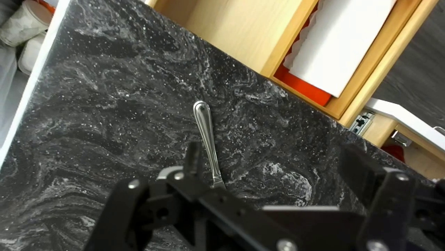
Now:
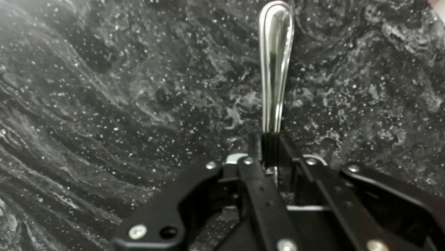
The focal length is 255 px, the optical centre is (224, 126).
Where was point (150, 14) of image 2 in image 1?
[133, 124]
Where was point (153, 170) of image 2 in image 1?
hidden
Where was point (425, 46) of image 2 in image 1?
[270, 98]
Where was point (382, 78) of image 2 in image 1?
[253, 119]
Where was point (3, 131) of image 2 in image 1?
[85, 190]
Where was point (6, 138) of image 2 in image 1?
[87, 193]
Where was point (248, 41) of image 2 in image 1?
[182, 122]
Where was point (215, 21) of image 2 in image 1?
[163, 118]
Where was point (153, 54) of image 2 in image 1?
[140, 140]
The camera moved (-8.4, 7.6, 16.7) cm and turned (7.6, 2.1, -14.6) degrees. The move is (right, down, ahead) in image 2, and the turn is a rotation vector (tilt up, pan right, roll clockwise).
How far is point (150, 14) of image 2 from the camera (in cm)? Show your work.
In image 1: (133, 124)
Lens distortion: small
Corrected for the turn = (133, 124) rotated by (-7.6, -2.1, 14.6) degrees = (121, 133)
Shift in y = 133 − 14 = 119 px
Pixels from centre = 133 − 126 = 7 px
Depth = (focal length × move down − pixels from centre × move ahead) / shift = (255 × 7.6 − 7 × 16.7) / 119 = (1938 − 116.9) / 119 = 1821.1 / 119 = 15.3 cm
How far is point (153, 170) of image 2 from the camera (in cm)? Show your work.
In image 1: hidden, so can't triangulate
Depth ≈ 17.0 cm
